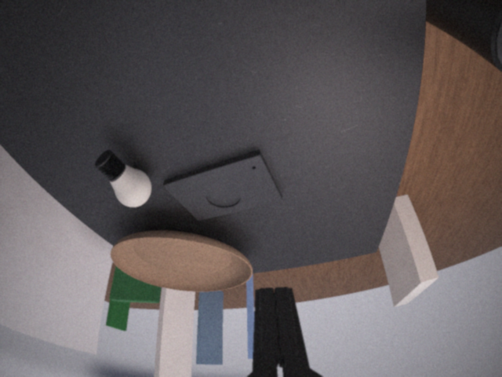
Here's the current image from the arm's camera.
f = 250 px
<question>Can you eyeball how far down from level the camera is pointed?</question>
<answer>39 deg</answer>
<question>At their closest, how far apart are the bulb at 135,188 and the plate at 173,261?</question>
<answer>3 in</answer>
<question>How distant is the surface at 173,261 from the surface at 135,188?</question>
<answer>11 in</answer>
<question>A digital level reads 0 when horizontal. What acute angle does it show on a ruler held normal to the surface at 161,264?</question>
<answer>90 deg</answer>
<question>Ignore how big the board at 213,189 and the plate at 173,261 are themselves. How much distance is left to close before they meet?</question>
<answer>1 in</answer>
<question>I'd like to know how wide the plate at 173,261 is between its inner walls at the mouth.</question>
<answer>10 in</answer>
